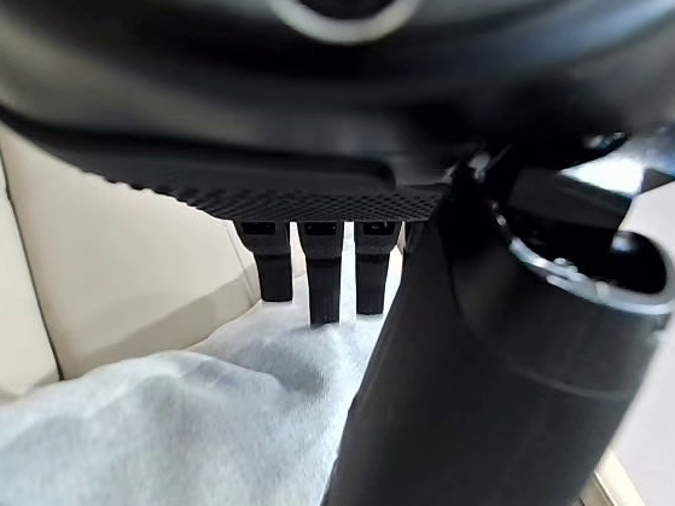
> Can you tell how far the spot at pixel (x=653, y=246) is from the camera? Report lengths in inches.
The spot at pixel (x=653, y=246) sits about 2.3in away.
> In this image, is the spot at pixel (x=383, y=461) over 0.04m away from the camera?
yes
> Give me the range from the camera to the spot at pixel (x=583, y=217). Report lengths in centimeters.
Close to 5.8cm.
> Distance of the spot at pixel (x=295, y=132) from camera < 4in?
yes
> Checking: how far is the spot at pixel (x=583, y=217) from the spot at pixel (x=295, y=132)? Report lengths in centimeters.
~4.9cm
